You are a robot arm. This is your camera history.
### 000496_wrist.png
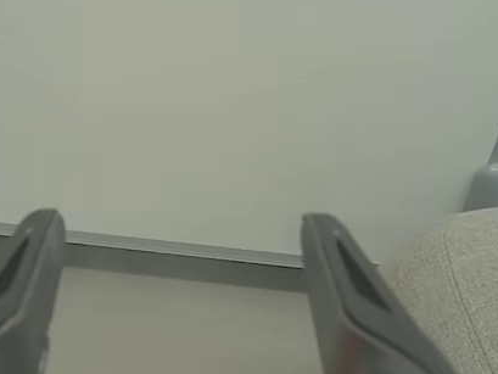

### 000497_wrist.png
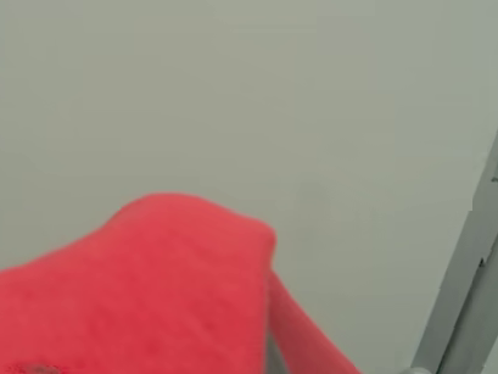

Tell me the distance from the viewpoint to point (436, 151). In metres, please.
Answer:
0.631
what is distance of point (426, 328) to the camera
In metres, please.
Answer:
0.701
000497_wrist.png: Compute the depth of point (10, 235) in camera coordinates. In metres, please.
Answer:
0.643
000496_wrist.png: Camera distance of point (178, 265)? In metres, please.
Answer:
0.853
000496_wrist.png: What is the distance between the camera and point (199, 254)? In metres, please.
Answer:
0.785
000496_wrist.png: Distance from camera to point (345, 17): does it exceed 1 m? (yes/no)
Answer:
No
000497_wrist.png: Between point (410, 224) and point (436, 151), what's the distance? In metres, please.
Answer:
0.082
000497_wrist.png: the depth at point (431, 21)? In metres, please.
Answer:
0.585
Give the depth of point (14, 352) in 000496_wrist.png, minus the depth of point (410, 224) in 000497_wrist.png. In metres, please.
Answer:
-0.576
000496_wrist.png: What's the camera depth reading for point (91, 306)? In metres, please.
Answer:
0.764
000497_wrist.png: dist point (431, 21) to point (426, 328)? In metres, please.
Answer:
0.335
